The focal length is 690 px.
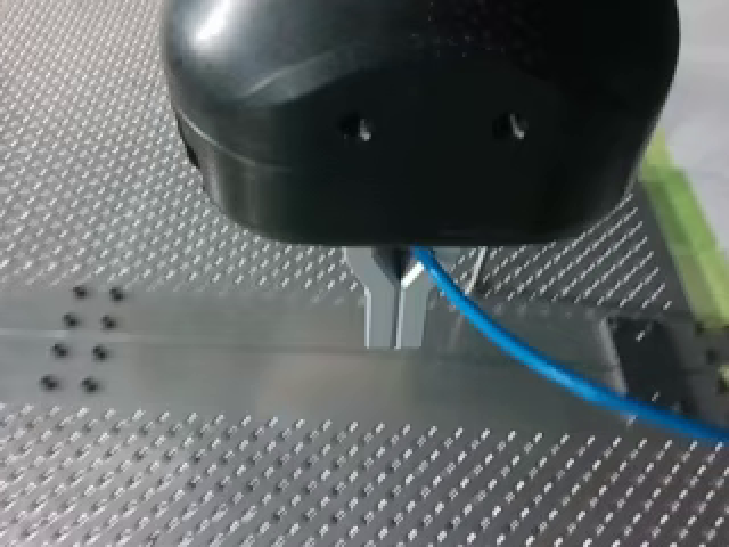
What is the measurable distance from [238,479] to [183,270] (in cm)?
20.4

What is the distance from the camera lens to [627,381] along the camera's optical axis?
0.561 meters

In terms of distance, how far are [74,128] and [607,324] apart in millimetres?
554

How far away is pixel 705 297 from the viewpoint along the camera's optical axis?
635 mm

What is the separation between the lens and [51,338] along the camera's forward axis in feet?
1.777

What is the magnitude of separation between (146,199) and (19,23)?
1.163 feet

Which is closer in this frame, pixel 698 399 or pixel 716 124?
pixel 698 399

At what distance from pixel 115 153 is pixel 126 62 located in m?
0.163

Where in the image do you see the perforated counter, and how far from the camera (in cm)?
(83, 479), 46.8 cm

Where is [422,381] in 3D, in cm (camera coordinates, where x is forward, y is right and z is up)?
(54.8, 4.6, -8.6)

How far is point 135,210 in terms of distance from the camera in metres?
0.644

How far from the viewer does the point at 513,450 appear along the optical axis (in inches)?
20.27

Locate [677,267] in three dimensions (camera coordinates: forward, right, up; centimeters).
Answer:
(65.7, 29.2, 0.5)

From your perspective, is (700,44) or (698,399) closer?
(698,399)

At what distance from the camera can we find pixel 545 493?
1.622 feet

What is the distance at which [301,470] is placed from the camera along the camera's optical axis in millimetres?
488

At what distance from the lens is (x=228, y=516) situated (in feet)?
1.513

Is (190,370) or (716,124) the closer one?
(190,370)
